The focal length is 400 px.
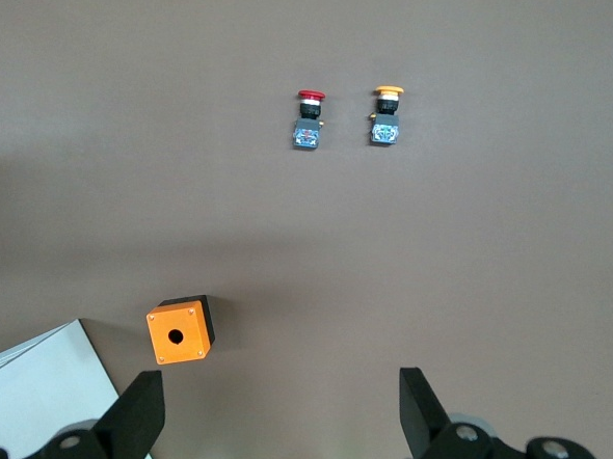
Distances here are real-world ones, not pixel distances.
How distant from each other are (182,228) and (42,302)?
0.260m

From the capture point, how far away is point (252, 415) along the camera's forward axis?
0.658m

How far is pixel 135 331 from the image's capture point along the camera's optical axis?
0.638 meters

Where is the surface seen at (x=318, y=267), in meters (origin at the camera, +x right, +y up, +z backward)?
(0.018, -0.058, -0.618)

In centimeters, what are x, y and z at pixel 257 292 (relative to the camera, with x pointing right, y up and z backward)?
(-7.7, -9.8, -62.6)

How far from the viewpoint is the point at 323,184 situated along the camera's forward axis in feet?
1.963

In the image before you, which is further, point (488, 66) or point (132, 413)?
point (488, 66)

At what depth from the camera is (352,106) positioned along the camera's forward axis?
580 millimetres

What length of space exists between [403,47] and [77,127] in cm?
48.9

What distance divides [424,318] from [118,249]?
48.6cm

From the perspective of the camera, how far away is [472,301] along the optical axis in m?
0.621

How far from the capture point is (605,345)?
2.058ft

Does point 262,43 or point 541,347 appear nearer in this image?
point 262,43

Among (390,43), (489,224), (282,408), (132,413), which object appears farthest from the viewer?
(282,408)

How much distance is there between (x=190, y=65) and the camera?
0.576 meters

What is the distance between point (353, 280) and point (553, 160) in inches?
13.55

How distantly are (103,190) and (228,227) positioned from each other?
19.7 cm

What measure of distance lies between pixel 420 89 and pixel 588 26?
247 millimetres

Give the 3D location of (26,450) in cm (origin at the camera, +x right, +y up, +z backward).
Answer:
(-32.1, -25.3, -45.8)

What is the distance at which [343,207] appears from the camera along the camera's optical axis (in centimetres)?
60.3

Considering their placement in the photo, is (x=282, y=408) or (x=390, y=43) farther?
(x=282, y=408)

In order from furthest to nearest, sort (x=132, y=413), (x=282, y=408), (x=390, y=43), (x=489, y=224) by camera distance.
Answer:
(x=282, y=408) → (x=489, y=224) → (x=390, y=43) → (x=132, y=413)

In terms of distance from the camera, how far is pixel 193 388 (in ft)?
2.140
